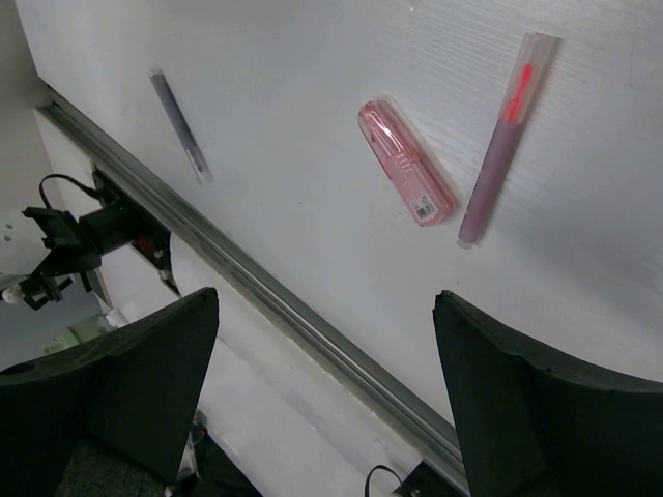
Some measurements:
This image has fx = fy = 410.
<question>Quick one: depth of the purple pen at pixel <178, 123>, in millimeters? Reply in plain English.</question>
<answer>The distance from the camera to the purple pen at pixel <178, 123> is 403 millimeters.</answer>
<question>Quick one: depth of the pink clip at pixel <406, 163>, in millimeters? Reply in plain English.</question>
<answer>The distance from the camera to the pink clip at pixel <406, 163> is 245 millimeters.</answer>
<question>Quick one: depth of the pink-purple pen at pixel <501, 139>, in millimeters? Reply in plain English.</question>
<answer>The distance from the camera to the pink-purple pen at pixel <501, 139> is 205 millimeters.</answer>
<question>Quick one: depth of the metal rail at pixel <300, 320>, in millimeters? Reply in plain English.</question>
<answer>The distance from the camera to the metal rail at pixel <300, 320> is 432 millimeters.</answer>
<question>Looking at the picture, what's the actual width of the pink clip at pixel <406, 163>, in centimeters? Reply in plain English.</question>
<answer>Measured across, the pink clip at pixel <406, 163> comes to 2.7 centimeters.</answer>
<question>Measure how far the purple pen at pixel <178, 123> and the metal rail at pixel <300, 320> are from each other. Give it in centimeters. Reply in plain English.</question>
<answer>The distance from the purple pen at pixel <178, 123> to the metal rail at pixel <300, 320> is 23.6 centimeters.</answer>
